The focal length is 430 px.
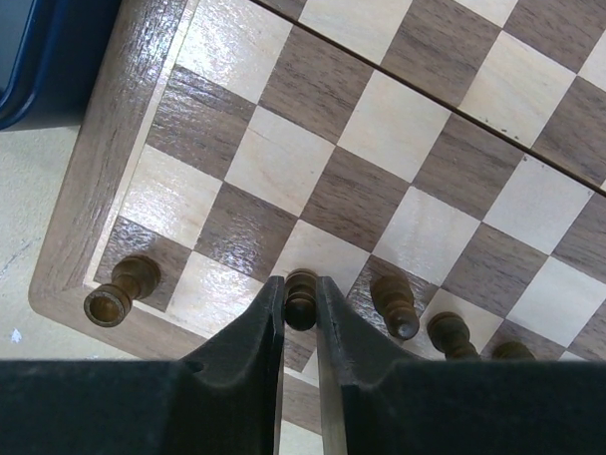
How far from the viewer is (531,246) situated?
0.162m

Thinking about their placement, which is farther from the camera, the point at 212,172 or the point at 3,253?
the point at 3,253

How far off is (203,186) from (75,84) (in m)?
0.052

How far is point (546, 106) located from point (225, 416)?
0.494ft

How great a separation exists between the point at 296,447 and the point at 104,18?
206 mm

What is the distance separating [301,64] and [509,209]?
0.091 metres

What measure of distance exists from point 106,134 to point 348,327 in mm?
113

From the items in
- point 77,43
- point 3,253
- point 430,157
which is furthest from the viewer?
point 3,253

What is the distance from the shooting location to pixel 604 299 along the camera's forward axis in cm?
16.8

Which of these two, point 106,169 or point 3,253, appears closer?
point 106,169

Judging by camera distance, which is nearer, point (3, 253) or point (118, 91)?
point (118, 91)

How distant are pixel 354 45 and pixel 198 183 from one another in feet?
0.235

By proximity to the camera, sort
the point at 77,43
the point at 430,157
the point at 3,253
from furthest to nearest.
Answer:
the point at 3,253, the point at 430,157, the point at 77,43

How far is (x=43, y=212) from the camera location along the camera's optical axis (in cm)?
18.8

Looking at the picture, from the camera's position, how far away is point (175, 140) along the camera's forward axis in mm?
154

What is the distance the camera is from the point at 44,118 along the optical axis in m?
0.138

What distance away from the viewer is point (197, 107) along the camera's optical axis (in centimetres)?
15.1

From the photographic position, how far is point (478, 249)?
0.535 ft

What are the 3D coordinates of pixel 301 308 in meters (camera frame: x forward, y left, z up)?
(0.139, 0.000, -0.026)

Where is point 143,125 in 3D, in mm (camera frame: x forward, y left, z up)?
(153, 56, 36)

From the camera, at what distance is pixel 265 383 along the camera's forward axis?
0.075 meters

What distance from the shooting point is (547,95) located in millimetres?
148

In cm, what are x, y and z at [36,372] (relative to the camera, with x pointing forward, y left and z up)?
(3.3, 2.1, -1.1)
